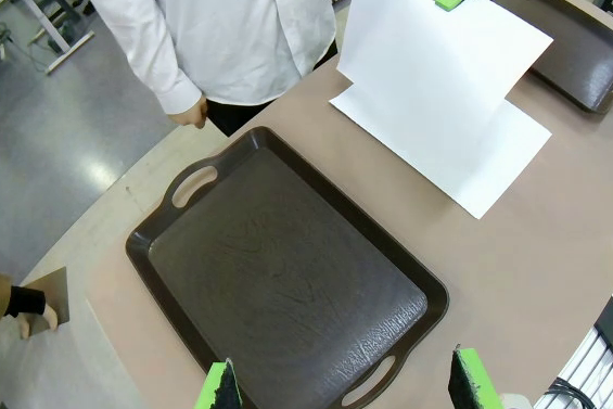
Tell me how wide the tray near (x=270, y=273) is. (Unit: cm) 29.2 centimeters
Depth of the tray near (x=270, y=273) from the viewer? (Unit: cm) 52.1 centimeters
